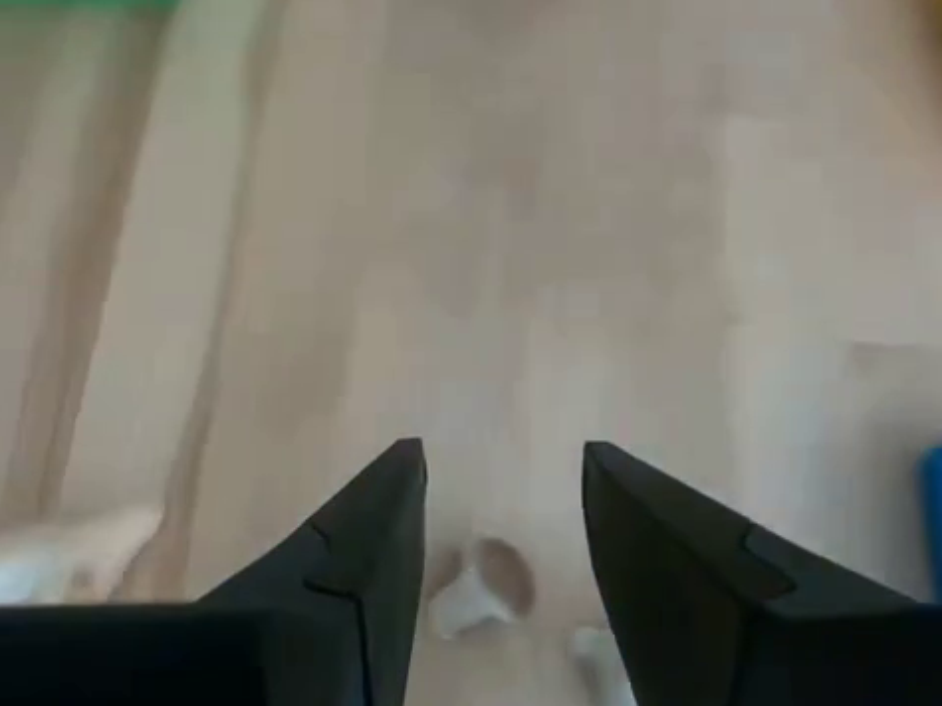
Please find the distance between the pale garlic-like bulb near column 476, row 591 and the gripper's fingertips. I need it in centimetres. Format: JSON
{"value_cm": 11.7}

